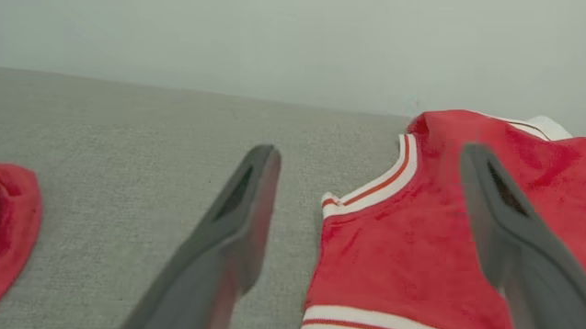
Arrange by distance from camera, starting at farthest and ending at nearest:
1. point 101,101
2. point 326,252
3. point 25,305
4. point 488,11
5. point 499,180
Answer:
1. point 488,11
2. point 101,101
3. point 326,252
4. point 25,305
5. point 499,180

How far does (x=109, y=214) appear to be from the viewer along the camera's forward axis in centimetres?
27.0

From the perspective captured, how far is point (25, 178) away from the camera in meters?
0.266

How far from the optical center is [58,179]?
290mm

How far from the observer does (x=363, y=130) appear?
39.6 cm

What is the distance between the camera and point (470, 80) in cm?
70.2

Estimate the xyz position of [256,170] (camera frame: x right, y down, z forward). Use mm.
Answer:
(-8, 1, 101)

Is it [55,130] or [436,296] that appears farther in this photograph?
[55,130]

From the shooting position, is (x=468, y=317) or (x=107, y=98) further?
(x=107, y=98)

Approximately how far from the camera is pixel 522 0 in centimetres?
62.6

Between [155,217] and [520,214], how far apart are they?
0.223 meters

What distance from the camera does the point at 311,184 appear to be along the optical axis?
31.3 centimetres

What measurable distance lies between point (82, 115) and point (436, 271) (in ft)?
0.891

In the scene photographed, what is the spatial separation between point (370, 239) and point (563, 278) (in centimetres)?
19.6

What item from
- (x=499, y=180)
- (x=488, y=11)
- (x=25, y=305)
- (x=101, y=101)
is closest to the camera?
(x=499, y=180)

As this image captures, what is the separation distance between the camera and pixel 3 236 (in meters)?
0.236

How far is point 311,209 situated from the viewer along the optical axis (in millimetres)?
291

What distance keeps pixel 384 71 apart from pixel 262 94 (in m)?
0.188

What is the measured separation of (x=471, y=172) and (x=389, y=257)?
16.7cm

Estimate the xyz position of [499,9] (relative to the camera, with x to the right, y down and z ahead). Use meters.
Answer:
(0.307, -0.230, 0.633)

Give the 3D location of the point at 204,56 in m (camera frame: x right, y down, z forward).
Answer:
(-0.126, -0.154, 0.662)

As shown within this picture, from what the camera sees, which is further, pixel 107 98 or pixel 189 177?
pixel 107 98

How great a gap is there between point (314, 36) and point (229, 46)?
0.121 meters
